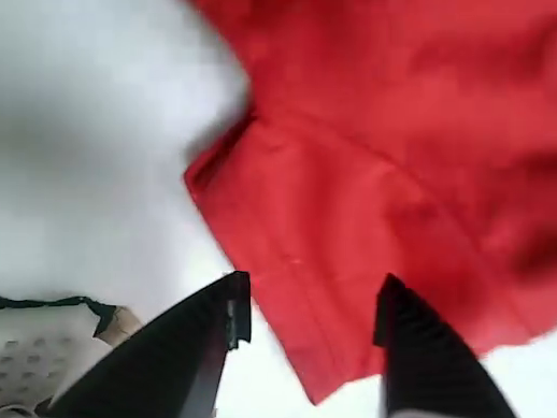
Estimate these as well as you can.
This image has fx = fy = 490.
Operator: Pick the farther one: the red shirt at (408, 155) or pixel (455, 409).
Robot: red shirt at (408, 155)
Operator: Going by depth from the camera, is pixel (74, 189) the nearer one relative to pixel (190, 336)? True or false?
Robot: false
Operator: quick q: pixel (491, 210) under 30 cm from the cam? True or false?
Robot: true
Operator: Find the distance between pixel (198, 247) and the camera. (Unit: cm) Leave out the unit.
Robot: 18.4
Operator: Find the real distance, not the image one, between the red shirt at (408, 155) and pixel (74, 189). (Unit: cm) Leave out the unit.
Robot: 11.8
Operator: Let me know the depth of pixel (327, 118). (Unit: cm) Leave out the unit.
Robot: 16.4
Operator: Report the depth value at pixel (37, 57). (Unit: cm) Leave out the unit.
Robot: 15.5
